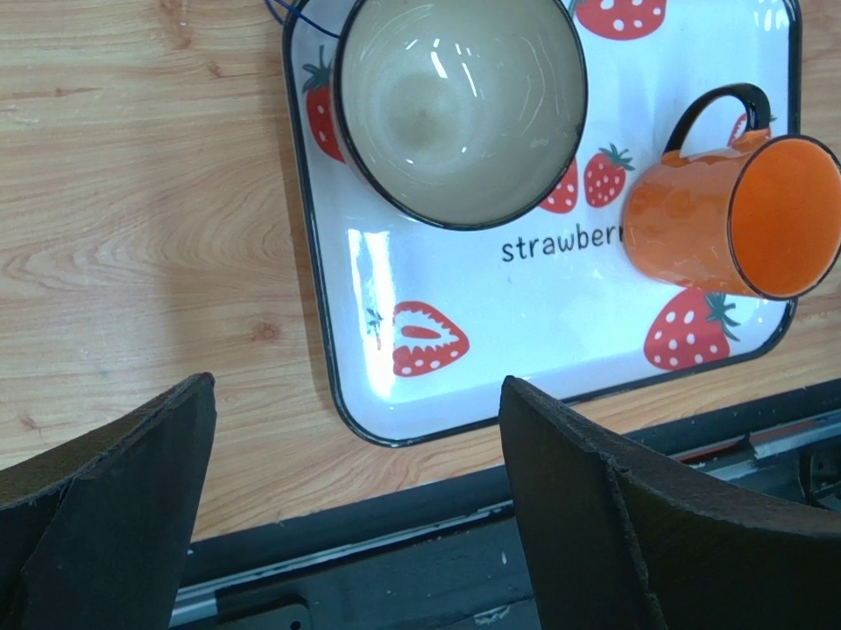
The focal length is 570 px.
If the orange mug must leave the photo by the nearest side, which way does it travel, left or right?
Right.
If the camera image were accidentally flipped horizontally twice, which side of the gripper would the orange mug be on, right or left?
Right.
